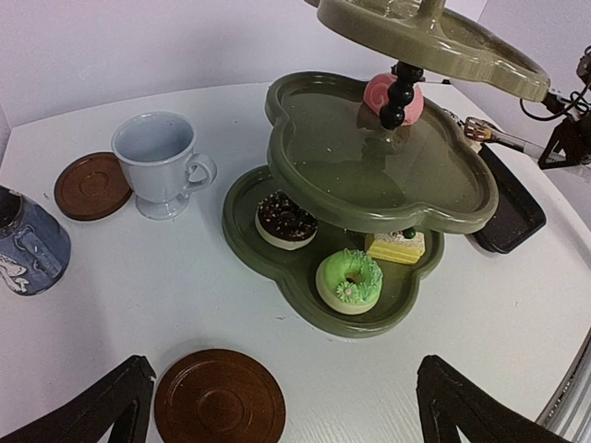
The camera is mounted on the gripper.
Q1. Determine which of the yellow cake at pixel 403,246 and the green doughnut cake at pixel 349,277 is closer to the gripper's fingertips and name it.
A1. The green doughnut cake

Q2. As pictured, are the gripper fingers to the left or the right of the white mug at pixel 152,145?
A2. Right

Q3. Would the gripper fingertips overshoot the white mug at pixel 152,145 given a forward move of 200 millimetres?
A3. No

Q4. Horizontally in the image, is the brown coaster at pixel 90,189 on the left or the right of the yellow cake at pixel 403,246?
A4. Left

